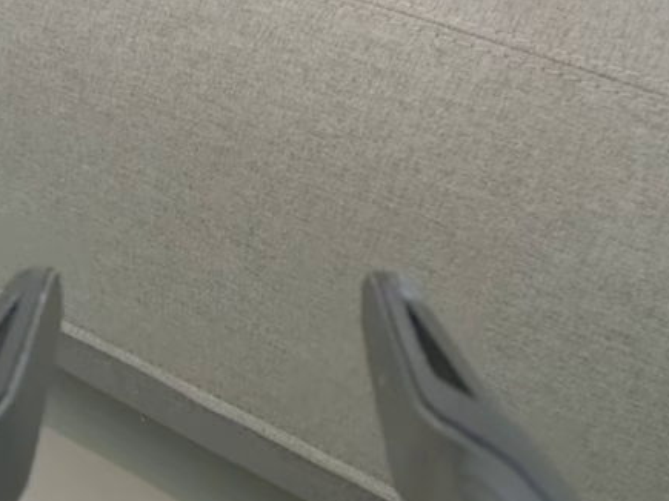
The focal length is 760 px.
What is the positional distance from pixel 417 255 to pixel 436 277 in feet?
0.036

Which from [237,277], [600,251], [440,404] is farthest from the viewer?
[237,277]

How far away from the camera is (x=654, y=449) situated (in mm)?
312

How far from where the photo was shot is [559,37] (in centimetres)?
29.5

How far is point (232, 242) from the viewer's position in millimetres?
332

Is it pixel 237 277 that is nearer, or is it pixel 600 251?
pixel 600 251

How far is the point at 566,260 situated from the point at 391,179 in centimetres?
6.9

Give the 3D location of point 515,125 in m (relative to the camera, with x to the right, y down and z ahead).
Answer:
(0.064, -0.045, 0.289)

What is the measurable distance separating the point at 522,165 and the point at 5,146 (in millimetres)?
241

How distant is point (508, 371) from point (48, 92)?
234 millimetres

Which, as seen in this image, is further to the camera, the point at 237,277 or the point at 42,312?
the point at 237,277

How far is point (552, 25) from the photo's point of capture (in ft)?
0.975

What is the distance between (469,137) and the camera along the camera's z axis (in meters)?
0.292

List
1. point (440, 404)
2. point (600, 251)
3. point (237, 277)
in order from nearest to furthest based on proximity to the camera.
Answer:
point (440, 404)
point (600, 251)
point (237, 277)

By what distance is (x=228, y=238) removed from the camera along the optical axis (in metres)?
0.333

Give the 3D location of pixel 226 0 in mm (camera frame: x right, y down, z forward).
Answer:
(-44, -103, 309)

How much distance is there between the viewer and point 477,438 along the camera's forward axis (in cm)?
8.1

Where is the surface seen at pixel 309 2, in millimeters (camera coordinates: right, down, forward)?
(-10, -99, 305)

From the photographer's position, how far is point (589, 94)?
0.287 m

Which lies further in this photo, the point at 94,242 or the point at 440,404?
the point at 94,242

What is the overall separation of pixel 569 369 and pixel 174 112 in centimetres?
18.8

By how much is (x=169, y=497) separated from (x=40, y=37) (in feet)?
0.963

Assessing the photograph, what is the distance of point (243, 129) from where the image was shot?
0.311 metres
